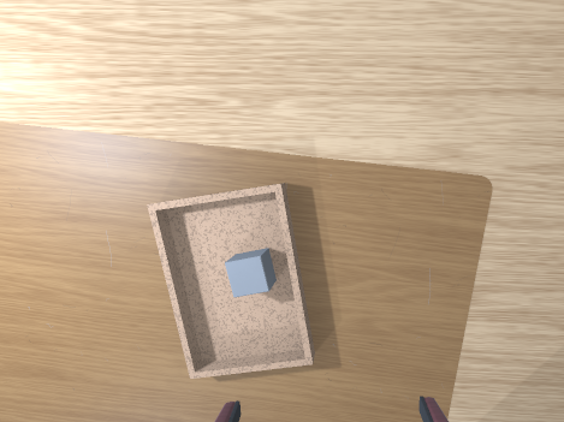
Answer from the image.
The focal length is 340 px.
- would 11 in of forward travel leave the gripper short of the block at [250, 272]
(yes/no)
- No.
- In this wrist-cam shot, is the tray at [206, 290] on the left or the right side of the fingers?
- Left.
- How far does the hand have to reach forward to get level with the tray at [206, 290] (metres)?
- 0.250 m.
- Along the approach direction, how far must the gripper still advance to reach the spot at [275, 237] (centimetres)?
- 24.7 cm.
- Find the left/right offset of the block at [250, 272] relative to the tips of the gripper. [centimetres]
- Left: 8.1 cm.
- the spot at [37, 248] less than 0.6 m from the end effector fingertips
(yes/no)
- Yes.
